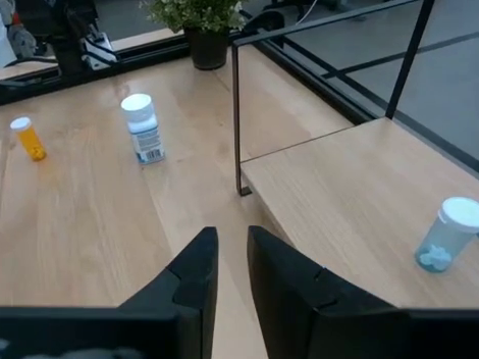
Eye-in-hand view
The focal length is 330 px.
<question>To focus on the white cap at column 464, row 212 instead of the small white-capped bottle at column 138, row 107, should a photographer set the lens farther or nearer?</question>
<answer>nearer</answer>
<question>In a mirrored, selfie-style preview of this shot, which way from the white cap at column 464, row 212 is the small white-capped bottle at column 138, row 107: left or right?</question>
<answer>right</answer>
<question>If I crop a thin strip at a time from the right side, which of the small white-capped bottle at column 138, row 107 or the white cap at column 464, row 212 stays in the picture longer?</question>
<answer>the small white-capped bottle</answer>
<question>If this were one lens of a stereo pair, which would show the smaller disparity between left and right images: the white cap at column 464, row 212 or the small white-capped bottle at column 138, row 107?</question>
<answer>the small white-capped bottle</answer>
